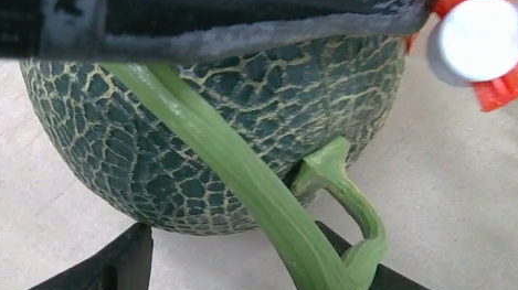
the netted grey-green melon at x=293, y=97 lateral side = right
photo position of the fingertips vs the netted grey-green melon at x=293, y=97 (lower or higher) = lower
